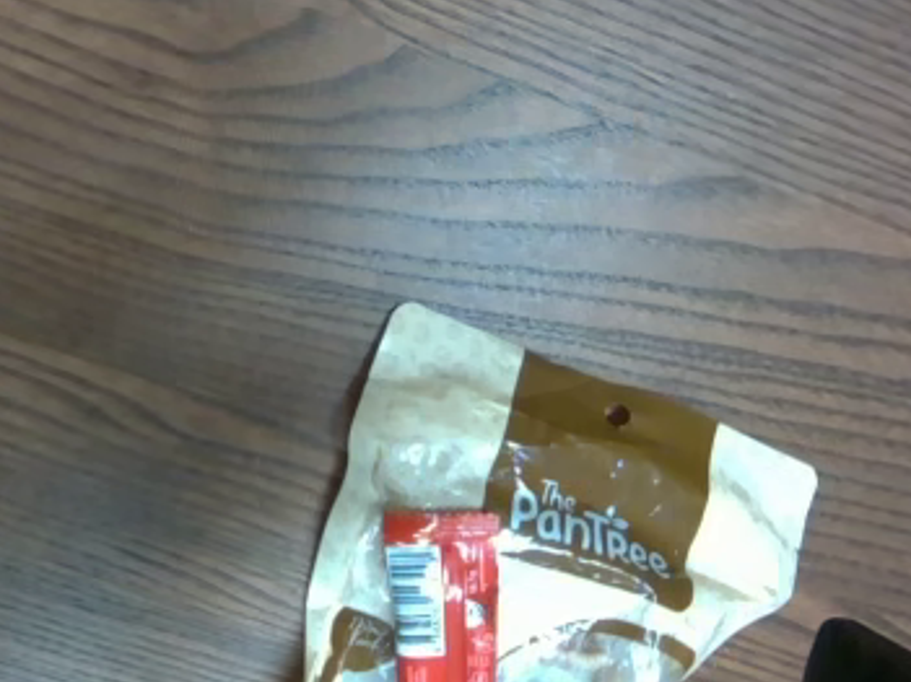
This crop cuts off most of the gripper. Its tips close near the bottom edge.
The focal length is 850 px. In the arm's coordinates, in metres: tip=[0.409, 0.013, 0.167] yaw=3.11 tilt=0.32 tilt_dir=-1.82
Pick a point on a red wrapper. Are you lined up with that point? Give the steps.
Red wrapper: at (437, 543)
Spot straight below the gripper: (301, 398)
Gap right in the image ≈ 0.039 m
Gap up in the image ≈ -0.037 m
Image right, in the arm's axes = (cos(yaw), sin(yaw)) = (cos(3.11), sin(3.11)) = (-1.000, 0.032)
Image up, in the arm's axes = (-sin(yaw), cos(yaw)) = (-0.032, -1.000)
Move = gap right · image right + gap up · image up = 0.039 · (-1.000, 0.032) + (-0.037) · (-0.032, -1.000) = (-0.038, 0.038) m
Target = tip + move = (0.409, 0.013) + (-0.038, 0.038) = (0.371, 0.051) m
Distance to move = √((-0.038)² + 0.038²) = 0.054 m
Lined up (within 0.02 m)? 0.054 ≥ 0.02, so no
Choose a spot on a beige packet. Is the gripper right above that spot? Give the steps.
Beige packet: at (650, 506)
Spot straight below the gripper: (301, 398)
Gap right in the image ≈ 0.106 m
Gap up in the image ≈ -0.030 m
Image right, in the arm's axes = (cos(yaw), sin(yaw)) = (cos(3.11), sin(3.11)) = (-1.000, 0.032)
Image up, in the arm's axes = (-sin(yaw), cos(yaw)) = (-0.032, -1.000)
Move = gap right · image right + gap up · image up = 0.106 · (-1.000, 0.032) + (-0.030) · (-0.032, -1.000) = (-0.105, 0.033) m
Target = tip + move = (0.409, 0.013) + (-0.105, 0.033) = (0.304, 0.046) m
Distance to move = √((-0.105)² + 0.033²) = 0.110 m
Lined up (within 0.02 m)? 0.110 ≥ 0.02, so no
